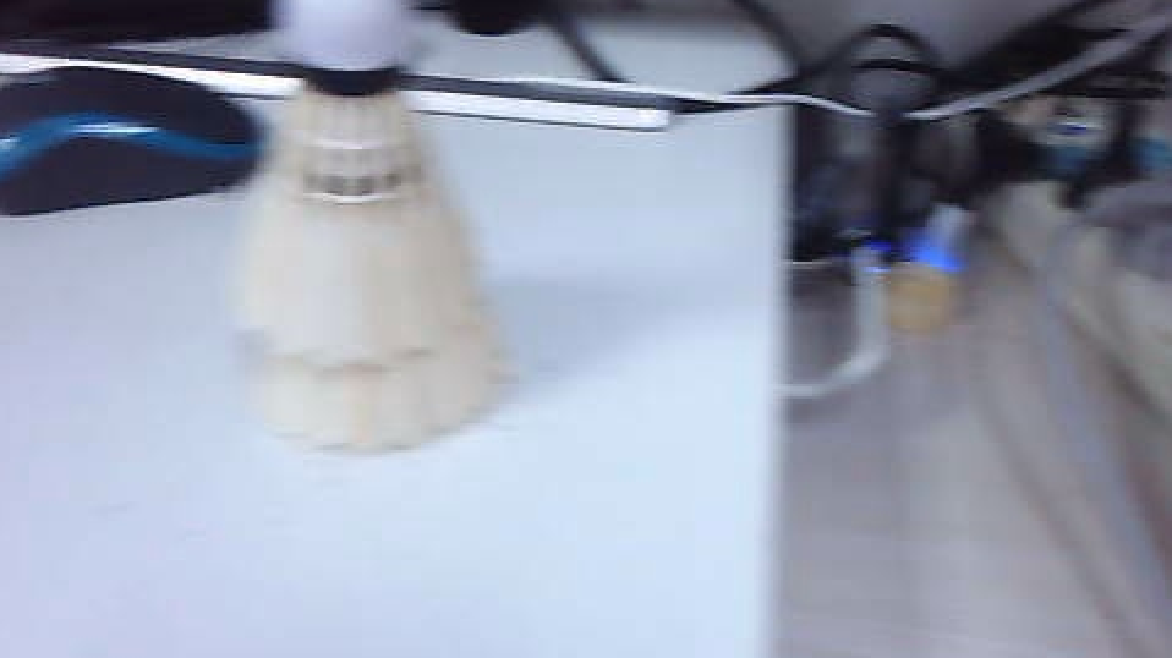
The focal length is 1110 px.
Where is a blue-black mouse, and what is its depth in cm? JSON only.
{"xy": [62, 140], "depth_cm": 35.6}
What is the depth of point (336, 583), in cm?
23.7
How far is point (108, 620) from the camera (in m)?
0.226
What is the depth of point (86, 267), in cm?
33.9
